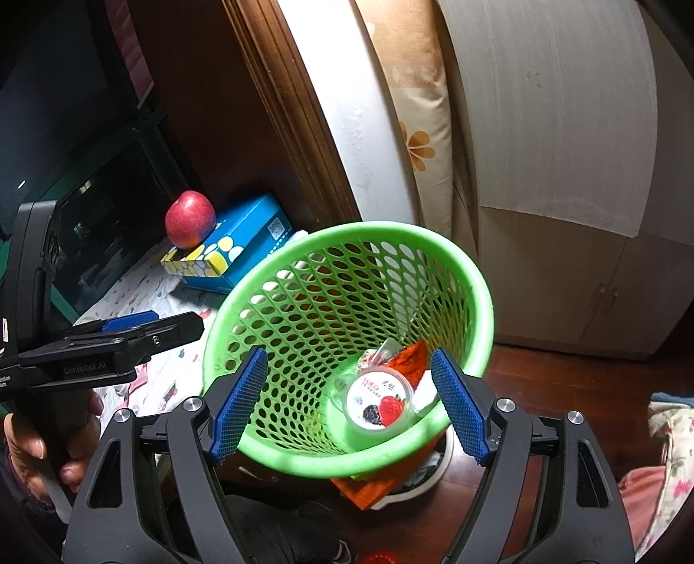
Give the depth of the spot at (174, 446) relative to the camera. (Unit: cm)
The depth is 5.1 centimeters.
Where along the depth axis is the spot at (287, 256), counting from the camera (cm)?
Looks like 32.8 centimeters.
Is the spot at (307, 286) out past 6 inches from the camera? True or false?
True.
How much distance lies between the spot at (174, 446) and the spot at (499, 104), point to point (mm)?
~510 millimeters
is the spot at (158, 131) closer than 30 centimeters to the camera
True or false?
False.
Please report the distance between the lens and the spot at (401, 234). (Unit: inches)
Somewhere near 11.3 inches.
